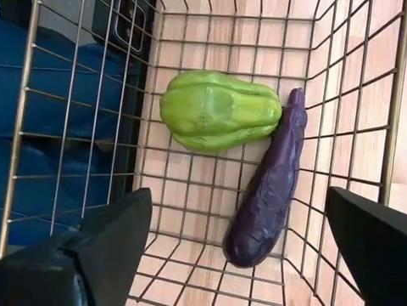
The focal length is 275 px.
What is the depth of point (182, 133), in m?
0.229
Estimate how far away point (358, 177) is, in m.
0.250
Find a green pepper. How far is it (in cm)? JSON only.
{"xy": [218, 111], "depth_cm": 22.0}
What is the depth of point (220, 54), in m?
0.278
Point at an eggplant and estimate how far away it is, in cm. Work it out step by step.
Pixel: (269, 194)
Opposite edges: (238, 267), (307, 116)
Size in pixels = √((307 − 238)² + (267 − 116)²) = 166 px
Real size ≈ 14.3 cm
Distance = focal length × real size / size in pixels = 275 × 14.3 / 166 = 23.7 cm
